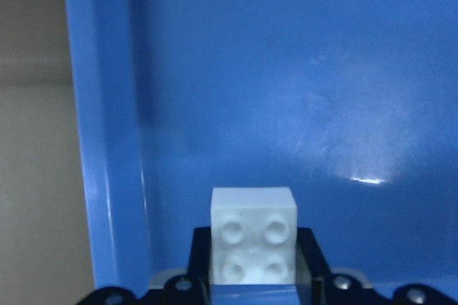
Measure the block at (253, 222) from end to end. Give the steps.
Real size: about 3.7 cm
Edges: (253, 188), (253, 284)
Apparent size = 284 - 188 = 96 px
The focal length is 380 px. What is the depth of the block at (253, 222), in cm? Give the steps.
Distance = focal length * real size / apparent size = 380 * 3.7 / 96 = 14.6 cm
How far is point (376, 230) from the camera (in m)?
0.227
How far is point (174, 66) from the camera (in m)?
0.214
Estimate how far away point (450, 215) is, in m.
0.226
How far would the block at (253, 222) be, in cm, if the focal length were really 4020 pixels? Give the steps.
Distance = focal length * real size / apparent size = 4020 * 3.7 / 96 = 154.9 cm
